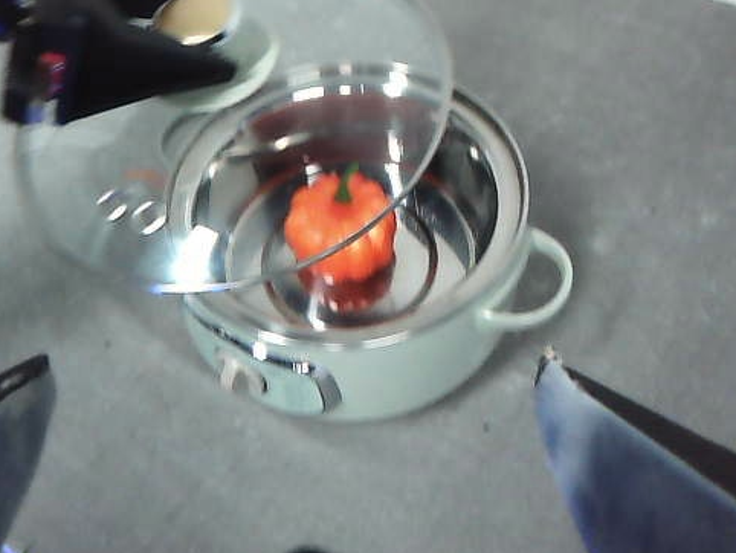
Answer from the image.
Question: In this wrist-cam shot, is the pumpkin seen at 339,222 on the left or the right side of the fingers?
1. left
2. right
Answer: 2

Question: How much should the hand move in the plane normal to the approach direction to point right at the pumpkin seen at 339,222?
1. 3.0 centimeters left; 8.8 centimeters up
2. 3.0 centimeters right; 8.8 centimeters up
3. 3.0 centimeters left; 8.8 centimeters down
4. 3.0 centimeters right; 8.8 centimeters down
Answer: 4

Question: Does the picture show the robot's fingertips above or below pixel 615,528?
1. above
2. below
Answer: 1

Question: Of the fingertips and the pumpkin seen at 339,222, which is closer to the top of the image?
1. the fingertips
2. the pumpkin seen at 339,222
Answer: 2

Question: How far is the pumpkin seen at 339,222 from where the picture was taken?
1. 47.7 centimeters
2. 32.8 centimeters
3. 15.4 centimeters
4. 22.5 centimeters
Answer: 1

